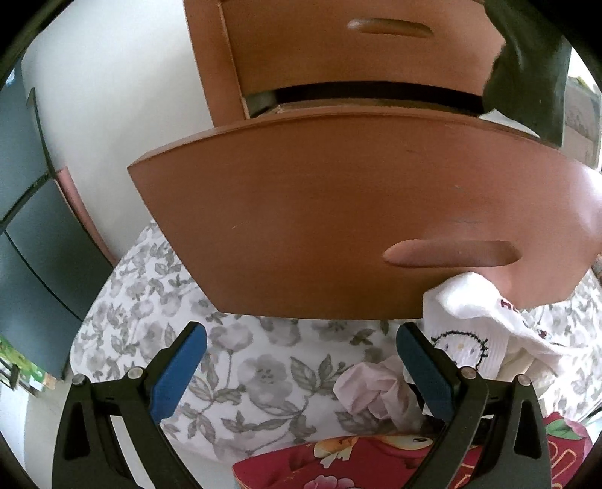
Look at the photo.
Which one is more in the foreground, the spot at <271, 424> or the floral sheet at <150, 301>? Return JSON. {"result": "spot at <271, 424>"}
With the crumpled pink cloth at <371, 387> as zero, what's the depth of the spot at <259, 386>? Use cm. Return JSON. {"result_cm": 5}
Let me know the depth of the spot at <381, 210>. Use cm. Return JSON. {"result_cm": 9}
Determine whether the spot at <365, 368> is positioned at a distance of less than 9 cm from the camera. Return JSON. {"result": false}
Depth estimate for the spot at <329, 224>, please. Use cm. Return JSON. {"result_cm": 10}
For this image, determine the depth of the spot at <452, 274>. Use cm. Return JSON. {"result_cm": 11}
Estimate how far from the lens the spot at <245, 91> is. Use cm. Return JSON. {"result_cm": 20}
